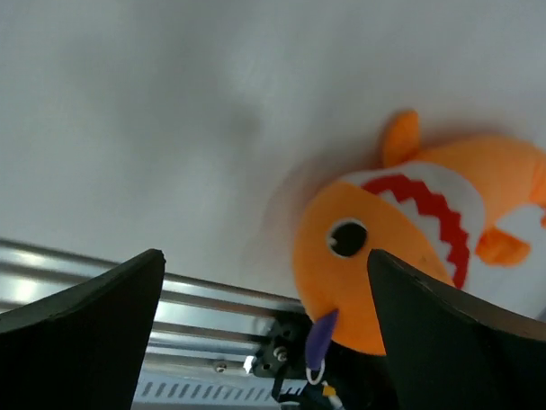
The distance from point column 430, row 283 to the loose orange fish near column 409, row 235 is 10.4 cm.
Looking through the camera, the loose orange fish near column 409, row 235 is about 20.1 cm away.
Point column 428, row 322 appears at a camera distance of 9.3 cm.
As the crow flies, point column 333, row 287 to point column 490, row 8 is 20.5 cm.
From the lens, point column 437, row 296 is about 9.2 cm away.
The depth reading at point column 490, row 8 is 22.4 cm.
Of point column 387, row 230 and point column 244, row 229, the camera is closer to point column 387, row 230.
